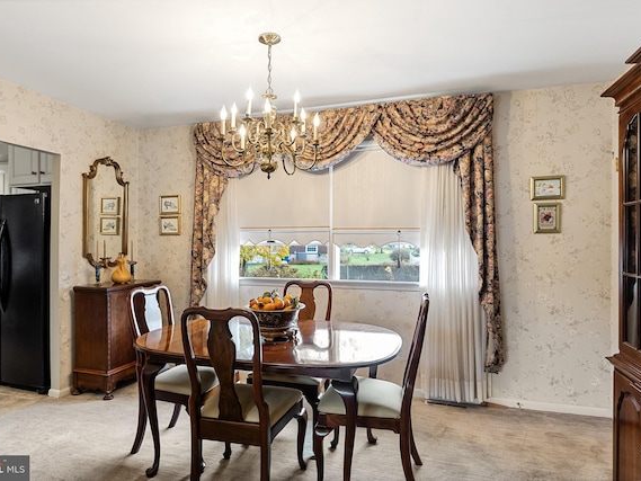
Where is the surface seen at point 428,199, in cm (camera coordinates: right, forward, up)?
(91, 366, 34)

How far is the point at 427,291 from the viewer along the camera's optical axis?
3657 mm

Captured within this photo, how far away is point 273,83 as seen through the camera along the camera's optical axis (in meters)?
3.34

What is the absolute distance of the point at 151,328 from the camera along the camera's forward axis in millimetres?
3032

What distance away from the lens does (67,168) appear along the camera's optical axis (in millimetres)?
3819

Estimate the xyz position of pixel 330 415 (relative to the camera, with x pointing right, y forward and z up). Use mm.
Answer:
(54, 2322, -939)

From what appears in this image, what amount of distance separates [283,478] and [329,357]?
2.68ft

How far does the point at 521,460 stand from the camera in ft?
8.66

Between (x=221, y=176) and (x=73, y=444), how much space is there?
8.25ft

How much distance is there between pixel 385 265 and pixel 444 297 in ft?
1.92

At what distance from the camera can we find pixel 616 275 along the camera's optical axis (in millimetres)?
3239

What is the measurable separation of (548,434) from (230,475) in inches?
84.8

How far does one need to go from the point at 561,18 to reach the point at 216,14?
1.87m

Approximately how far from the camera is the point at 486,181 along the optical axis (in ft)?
11.4

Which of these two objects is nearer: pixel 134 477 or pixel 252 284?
pixel 134 477

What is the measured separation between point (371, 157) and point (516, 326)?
1.85m

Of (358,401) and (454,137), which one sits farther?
(454,137)

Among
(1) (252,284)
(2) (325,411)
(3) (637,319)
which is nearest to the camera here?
(3) (637,319)

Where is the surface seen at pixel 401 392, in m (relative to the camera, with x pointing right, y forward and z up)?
(0.46, 2.48, -0.87)

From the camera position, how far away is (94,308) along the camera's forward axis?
379 cm

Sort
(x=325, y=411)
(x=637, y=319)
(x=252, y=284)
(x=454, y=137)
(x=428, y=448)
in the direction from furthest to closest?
(x=252, y=284)
(x=454, y=137)
(x=428, y=448)
(x=325, y=411)
(x=637, y=319)

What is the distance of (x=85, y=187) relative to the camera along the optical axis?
3981 millimetres

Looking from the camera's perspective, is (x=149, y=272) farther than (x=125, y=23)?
Yes
